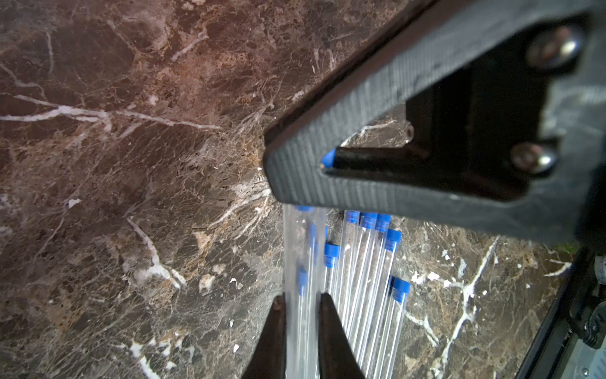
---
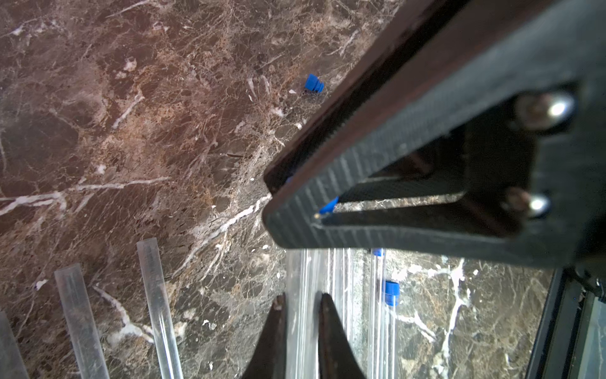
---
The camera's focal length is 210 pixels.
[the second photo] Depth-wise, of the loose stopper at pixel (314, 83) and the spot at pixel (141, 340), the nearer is the spot at pixel (141, 340).
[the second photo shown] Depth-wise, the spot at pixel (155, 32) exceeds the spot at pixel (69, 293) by 5.5 cm.
